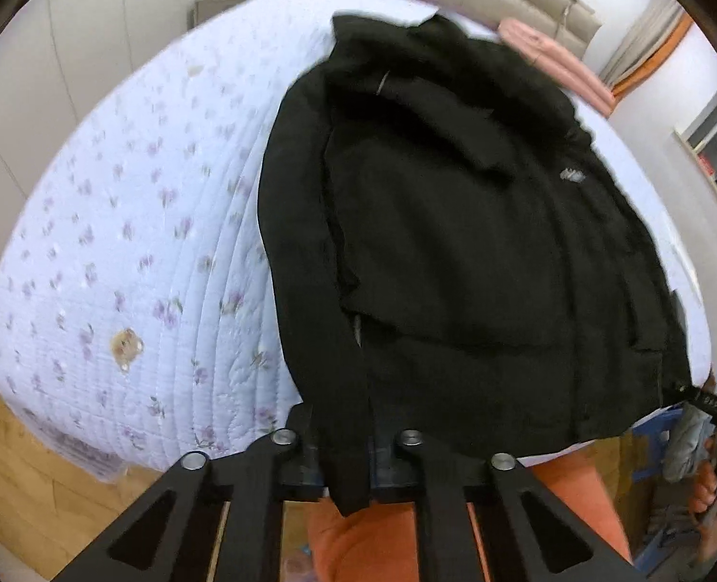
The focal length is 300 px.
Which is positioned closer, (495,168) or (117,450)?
(117,450)

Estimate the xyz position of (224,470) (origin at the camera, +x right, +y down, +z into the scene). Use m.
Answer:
(-0.036, 0.048, 0.063)

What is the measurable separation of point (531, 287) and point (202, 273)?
0.20 m

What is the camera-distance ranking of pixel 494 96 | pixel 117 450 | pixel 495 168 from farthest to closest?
pixel 494 96, pixel 495 168, pixel 117 450

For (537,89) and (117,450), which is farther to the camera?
(537,89)

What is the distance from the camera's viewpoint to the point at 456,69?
256 millimetres

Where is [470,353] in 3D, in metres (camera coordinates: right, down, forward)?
(0.063, 0.034, 0.155)

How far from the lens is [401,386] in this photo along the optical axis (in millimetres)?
147

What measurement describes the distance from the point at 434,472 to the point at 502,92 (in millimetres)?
360

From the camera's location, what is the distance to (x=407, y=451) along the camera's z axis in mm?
72

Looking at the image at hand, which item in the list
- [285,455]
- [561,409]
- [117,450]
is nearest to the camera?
[285,455]

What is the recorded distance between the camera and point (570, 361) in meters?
0.16

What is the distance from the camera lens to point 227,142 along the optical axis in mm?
200

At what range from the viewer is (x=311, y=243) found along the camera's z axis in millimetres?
135

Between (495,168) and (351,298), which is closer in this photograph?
(351,298)

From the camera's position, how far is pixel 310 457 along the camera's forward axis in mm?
74

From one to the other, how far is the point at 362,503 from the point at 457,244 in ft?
0.47

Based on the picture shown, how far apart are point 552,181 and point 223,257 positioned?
307mm

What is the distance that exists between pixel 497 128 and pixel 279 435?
34.1cm

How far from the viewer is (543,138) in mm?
283

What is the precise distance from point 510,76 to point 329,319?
1.097 ft

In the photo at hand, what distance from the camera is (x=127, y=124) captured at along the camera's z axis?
0.599 ft

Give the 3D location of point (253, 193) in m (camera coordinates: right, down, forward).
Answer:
(-0.071, -0.067, 0.185)
